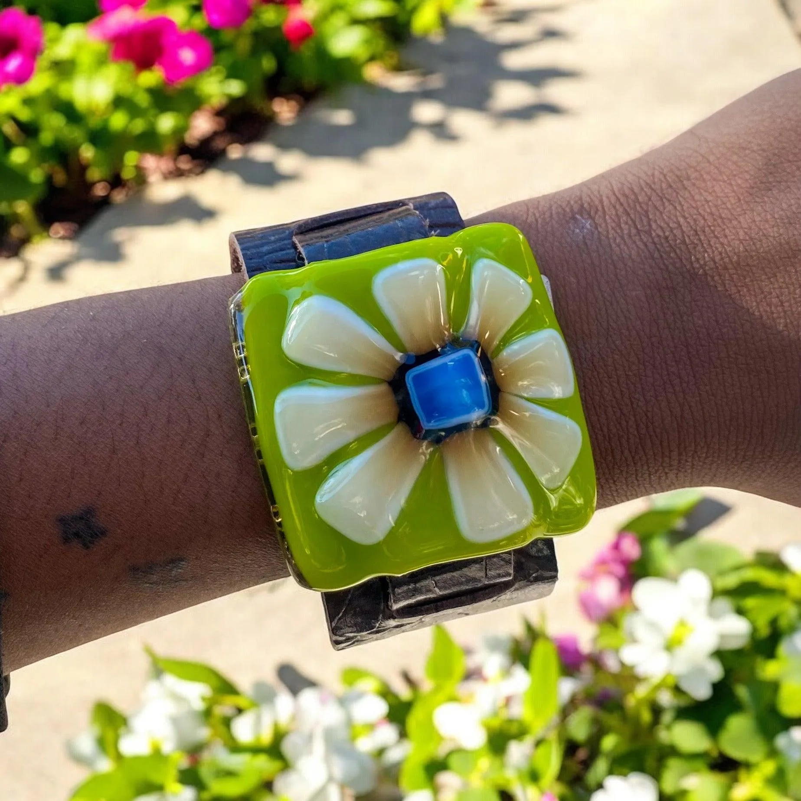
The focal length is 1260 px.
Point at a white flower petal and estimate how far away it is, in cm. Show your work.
Pixel: (328, 418)
Edge pixels: (276, 436), (393, 397)
Apparent size = √((393 - 276)² + (436 - 397)²) = 123 px
Real size ≈ 2.1 cm
Distance = focal length · real size / apparent size = 1260 · 2.1 / 123 = 21.5 cm
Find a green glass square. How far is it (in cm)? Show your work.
Pixel: (452, 464)
Edge pixels: (234, 300), (590, 515)
Apparent size = √((590 - 234)² + (515 - 300)²) = 416 px
Real size ≈ 7.4 cm
Distance = focal length · real size / apparent size = 1260 · 7.4 / 416 = 22.4 cm
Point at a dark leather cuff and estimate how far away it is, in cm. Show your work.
Pixel: (438, 580)
Edge pixels: (335, 211), (445, 618)
Apparent size = √((445 - 335)² + (618 - 211)²) = 422 px
Real size ≈ 7.9 cm
Distance = focal length · real size / apparent size = 1260 · 7.9 / 422 = 23.6 cm
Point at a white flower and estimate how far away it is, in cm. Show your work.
Pixel: (427, 409)
Edge pixels: (278, 395), (578, 426)
Apparent size = √((578 - 278)² + (426 - 395)²) = 302 px
Real size ≈ 5.4 cm
Distance = focal length · real size / apparent size = 1260 · 5.4 / 302 = 22.5 cm
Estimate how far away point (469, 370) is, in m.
0.219
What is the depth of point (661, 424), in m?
0.261
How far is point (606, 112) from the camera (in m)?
0.584
